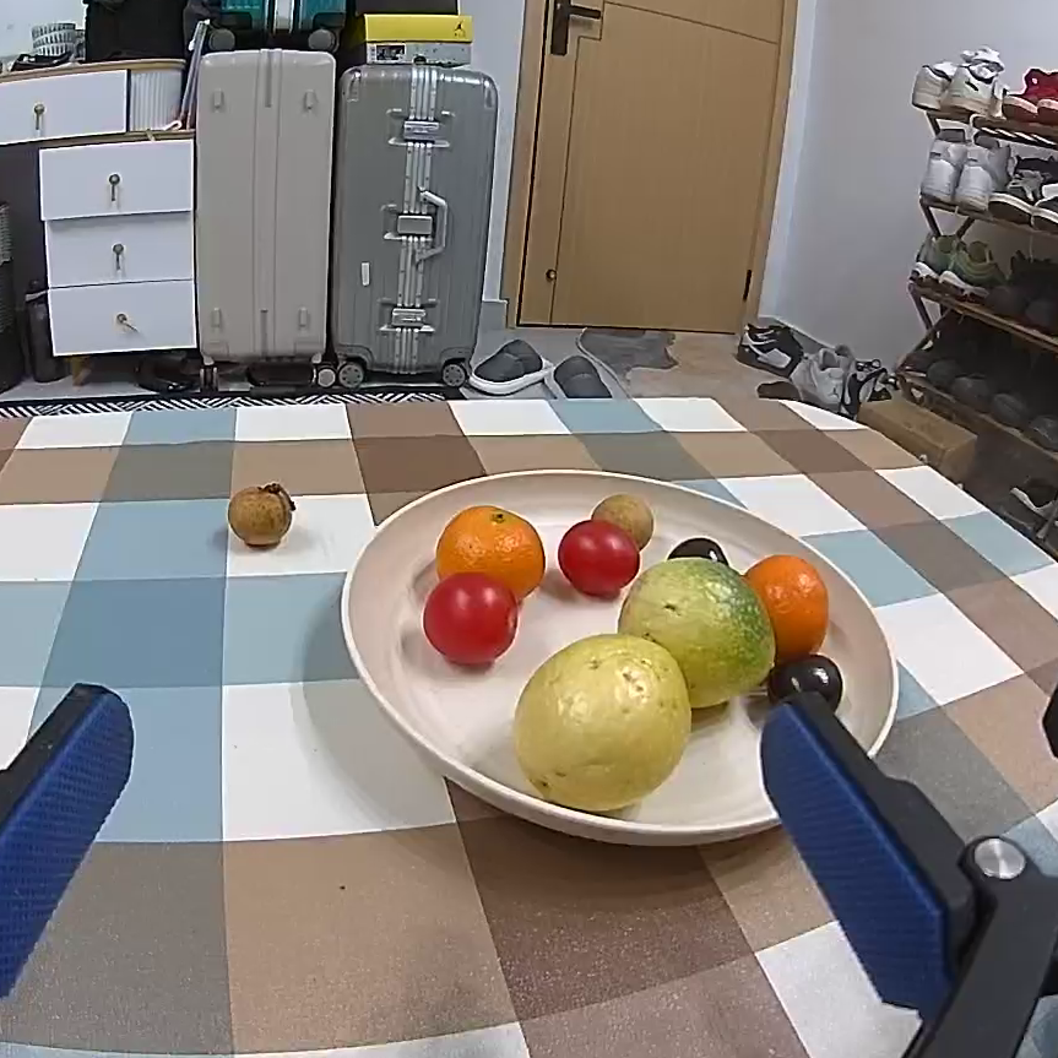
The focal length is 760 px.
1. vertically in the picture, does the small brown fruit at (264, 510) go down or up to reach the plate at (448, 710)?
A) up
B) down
B
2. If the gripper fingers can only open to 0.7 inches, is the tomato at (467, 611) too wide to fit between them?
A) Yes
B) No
A
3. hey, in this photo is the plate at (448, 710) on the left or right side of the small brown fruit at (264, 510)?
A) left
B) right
B
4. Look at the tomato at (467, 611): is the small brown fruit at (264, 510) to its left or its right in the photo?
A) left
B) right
A
